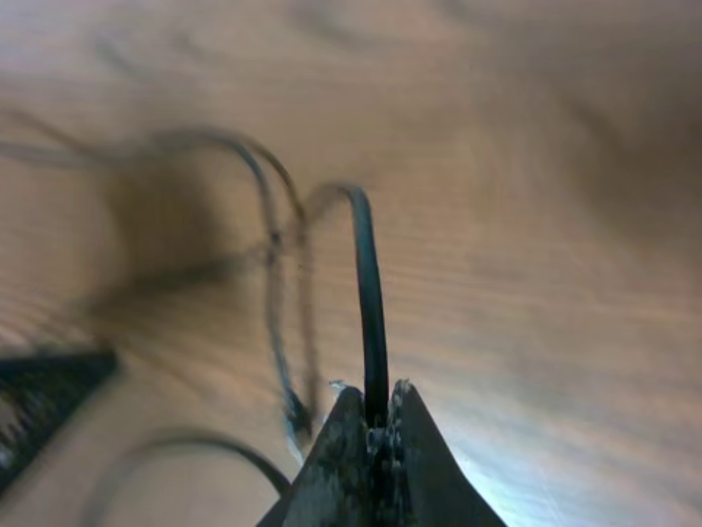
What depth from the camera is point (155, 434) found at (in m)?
0.31

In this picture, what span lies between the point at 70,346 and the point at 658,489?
0.38 meters

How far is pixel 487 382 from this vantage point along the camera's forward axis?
22.5 cm

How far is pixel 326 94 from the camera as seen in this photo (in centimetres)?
28.7

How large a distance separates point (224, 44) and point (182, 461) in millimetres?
278

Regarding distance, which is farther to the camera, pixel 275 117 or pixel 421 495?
pixel 275 117

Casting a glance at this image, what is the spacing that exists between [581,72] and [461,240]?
99mm

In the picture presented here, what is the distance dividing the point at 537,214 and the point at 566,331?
0.06 meters

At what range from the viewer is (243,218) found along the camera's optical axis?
30.3cm

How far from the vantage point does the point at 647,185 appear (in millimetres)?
204

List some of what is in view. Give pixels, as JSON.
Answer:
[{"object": "pinched cable", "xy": [372, 294]}]

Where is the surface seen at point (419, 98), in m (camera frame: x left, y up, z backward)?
(-0.038, 0.091, -0.259)

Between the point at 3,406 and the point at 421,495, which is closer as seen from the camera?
the point at 421,495

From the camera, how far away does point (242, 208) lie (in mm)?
305

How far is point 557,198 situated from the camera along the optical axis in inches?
8.68

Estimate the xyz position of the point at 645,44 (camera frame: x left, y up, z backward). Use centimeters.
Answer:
(-13.7, 10.1, -21.1)

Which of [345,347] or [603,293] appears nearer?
[603,293]

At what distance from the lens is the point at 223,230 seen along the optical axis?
31.0 centimetres
